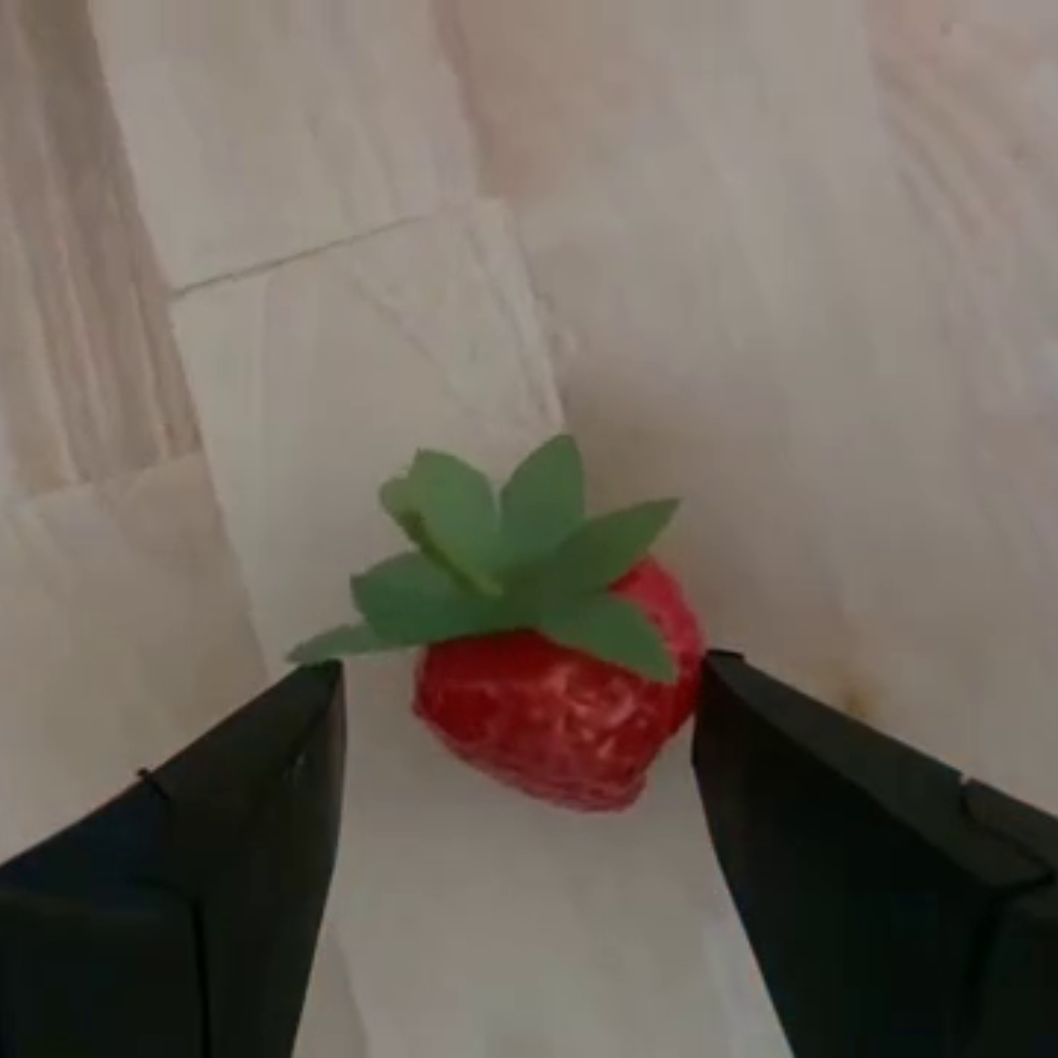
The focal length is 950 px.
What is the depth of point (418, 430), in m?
0.121
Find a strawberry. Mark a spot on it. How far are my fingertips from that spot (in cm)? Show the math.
Where the fingertips would meet: pixel (515, 695), depth: about 10.9 cm
Strawberry: pixel (548, 615), depth: about 10.4 cm
Ahead = object depth - fingertip depth = 10.4 - 10.9 = -0.5 cm
Right of the fingertips: about 0.3 cm
Down from the fingertips: about -1.0 cm
Distance = sqrt(ahead^2 + right^2 + down^2) = sqrt((-0.5)^2 + 0.3^2 + (-1.0)^2) = 1.2 cm
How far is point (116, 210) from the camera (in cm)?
12.6
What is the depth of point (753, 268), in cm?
11.5
